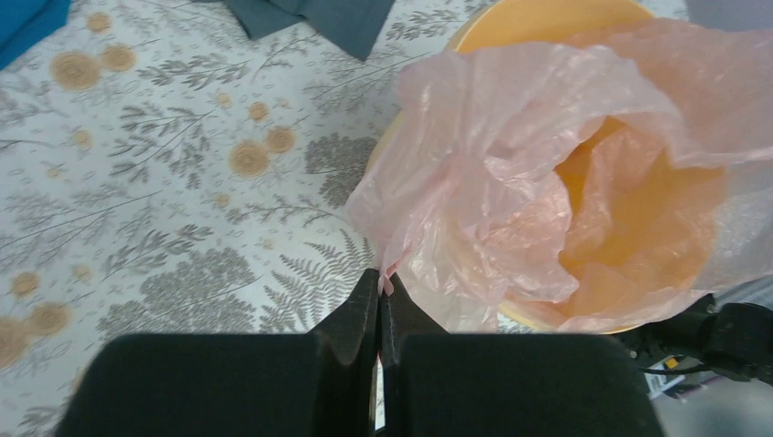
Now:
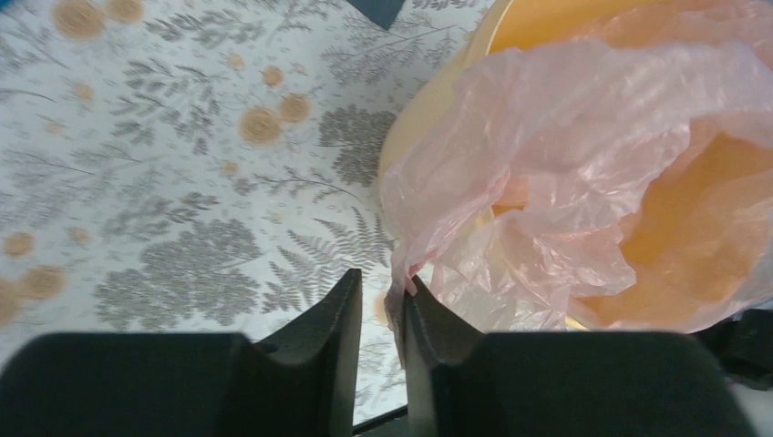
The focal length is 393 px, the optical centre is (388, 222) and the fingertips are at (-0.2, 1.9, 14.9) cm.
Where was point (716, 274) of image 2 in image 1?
[682, 271]
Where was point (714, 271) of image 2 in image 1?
[680, 269]
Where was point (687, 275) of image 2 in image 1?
[654, 273]
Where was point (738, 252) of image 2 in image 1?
[703, 251]
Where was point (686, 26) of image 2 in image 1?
[617, 44]
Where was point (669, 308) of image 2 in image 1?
[635, 302]
